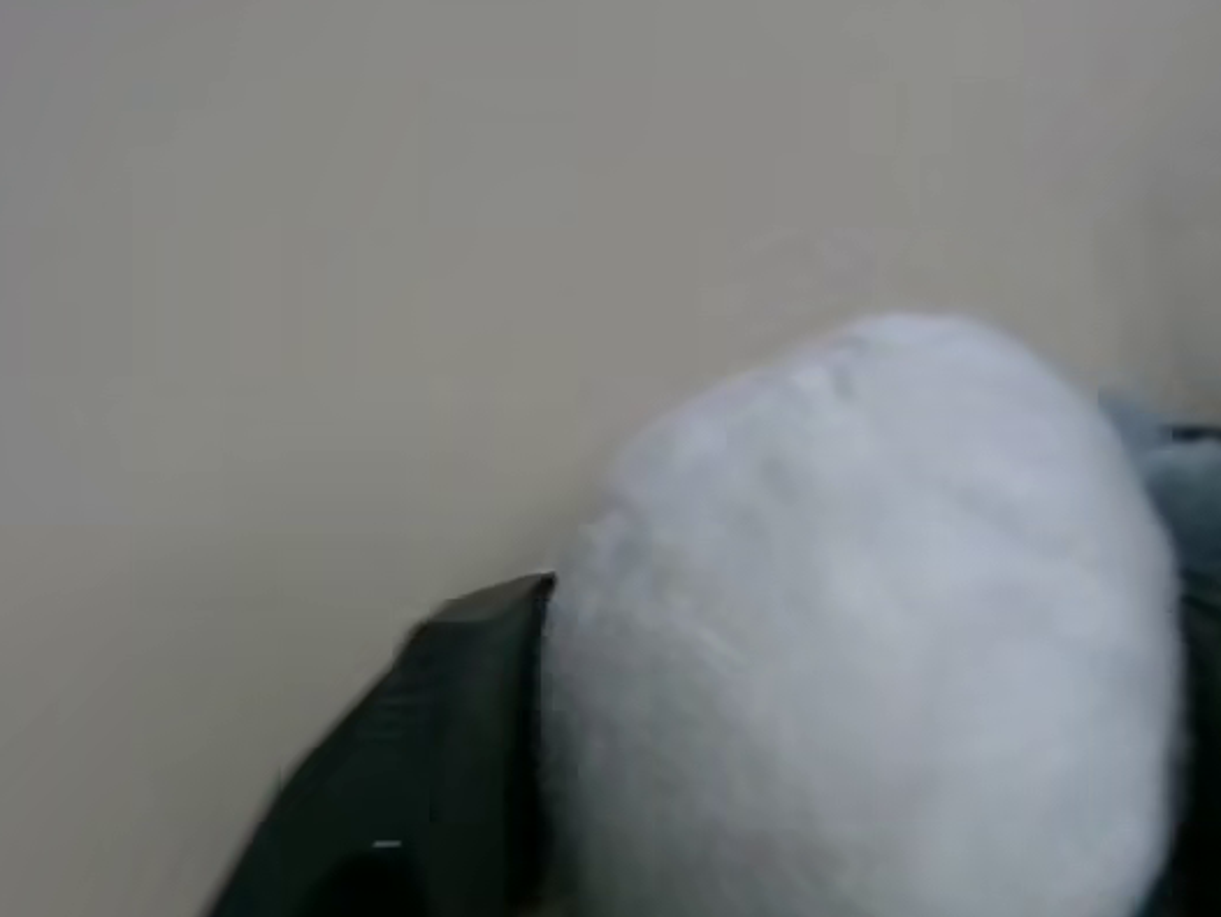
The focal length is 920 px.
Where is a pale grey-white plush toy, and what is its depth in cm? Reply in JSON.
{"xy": [862, 651], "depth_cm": 6.6}
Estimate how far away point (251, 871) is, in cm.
6.0
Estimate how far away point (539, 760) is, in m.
0.079
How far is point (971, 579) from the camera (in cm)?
7.0
